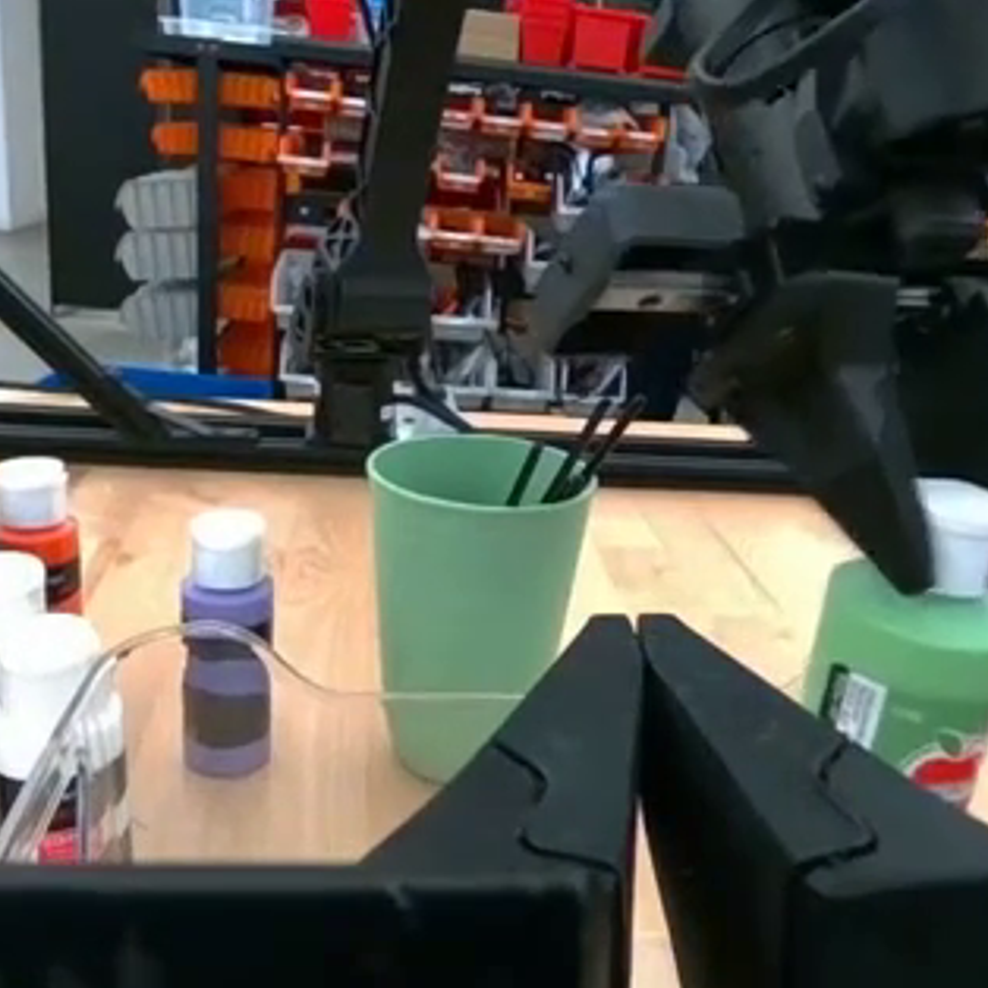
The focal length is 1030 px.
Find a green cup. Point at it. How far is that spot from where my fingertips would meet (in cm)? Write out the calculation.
Where the fingertips would meet: at (630, 658), depth ≈ 10.9 cm
Green cup: at (473, 555), depth ≈ 34.7 cm
Ahead = object depth - fingertip depth = 34.7 - 10.9 = 23.8 cm
Right of the fingertips ≈ -3.0 cm
Down from the fingertips ≈ 0.6 cm
Distance = √(ahead² + right² + down²) = √(23.8² + (-3.0)² + 0.6²) = 24.0 cm
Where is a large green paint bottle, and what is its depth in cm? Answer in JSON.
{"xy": [914, 652], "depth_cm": 25.1}
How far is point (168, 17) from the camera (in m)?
2.450
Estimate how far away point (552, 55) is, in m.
2.099
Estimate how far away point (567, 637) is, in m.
0.528
